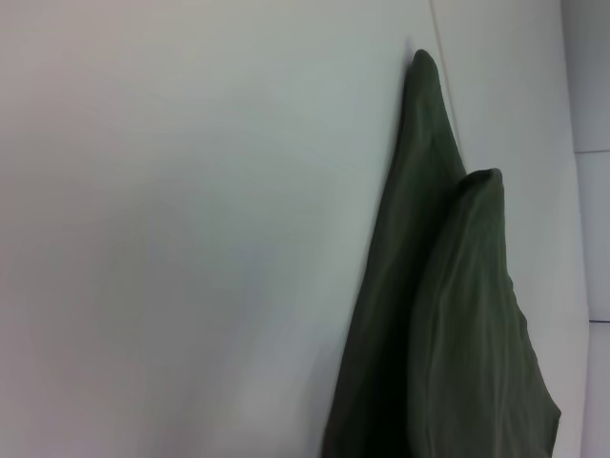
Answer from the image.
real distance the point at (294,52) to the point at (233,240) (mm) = 67
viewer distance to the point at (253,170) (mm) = 160
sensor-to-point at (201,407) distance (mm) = 140
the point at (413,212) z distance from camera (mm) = 262
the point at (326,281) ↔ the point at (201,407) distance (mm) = 71
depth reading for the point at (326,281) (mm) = 197
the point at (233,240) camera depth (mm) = 152
